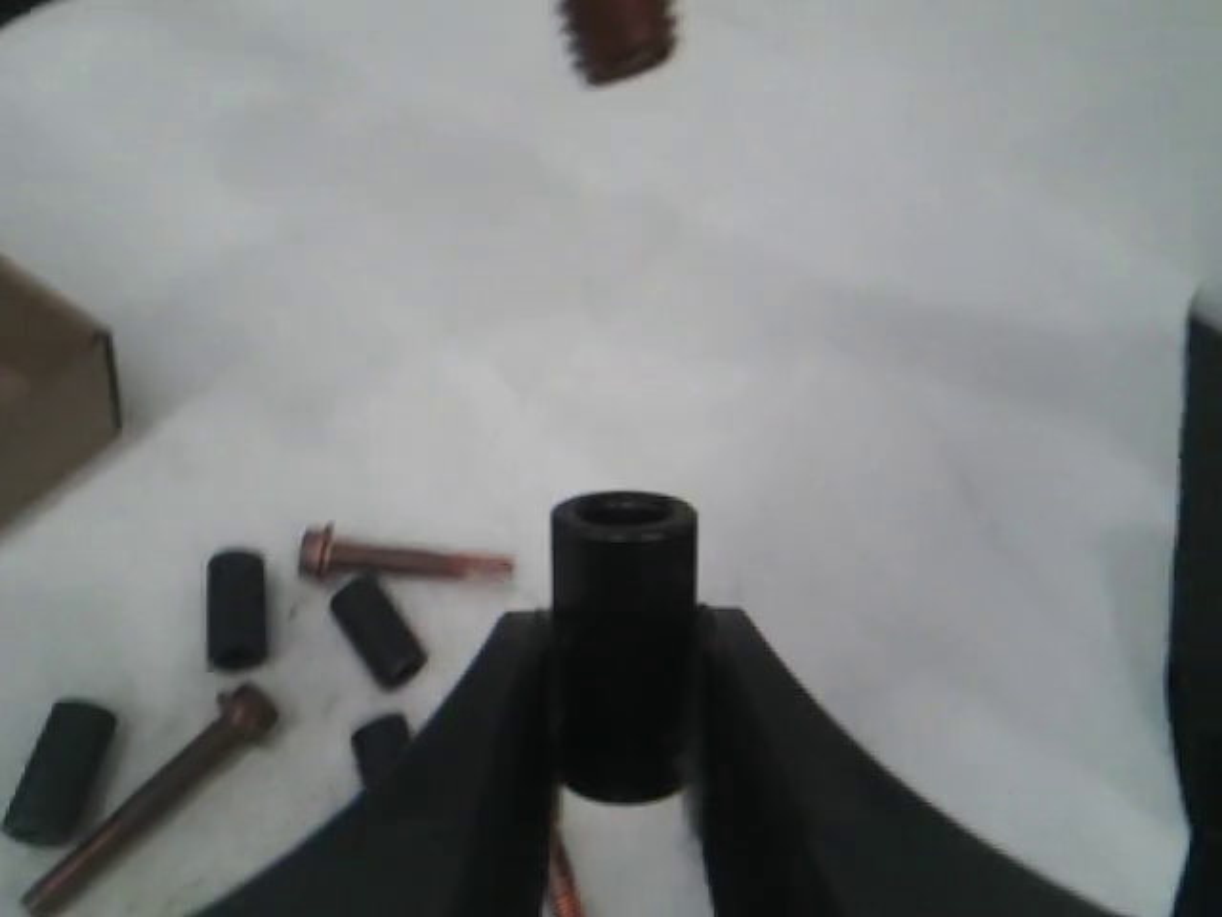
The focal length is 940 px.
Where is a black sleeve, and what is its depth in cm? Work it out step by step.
Pixel: (623, 554)
Endpoints: (556, 647), (695, 647)
Span in pixels = 695 - 556 = 139 px
Actual span ≈ 1.6 cm
Depth = focal length * actual span / span in pixels = 940 * 1.6 / 139 = 10.8 cm
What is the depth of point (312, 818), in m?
0.31
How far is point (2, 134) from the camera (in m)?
0.48
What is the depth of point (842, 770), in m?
0.08
